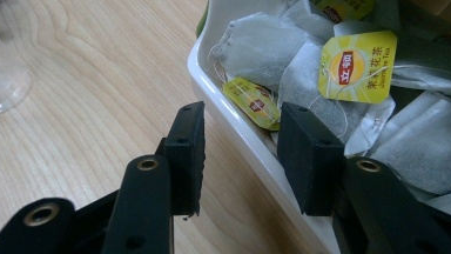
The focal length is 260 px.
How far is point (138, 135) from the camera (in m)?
0.178
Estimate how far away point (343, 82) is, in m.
0.113
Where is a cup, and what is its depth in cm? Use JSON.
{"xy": [0, 77], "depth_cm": 20.3}
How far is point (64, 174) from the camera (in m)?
0.162
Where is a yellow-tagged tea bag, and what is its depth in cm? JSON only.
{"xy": [357, 55], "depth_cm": 10.9}
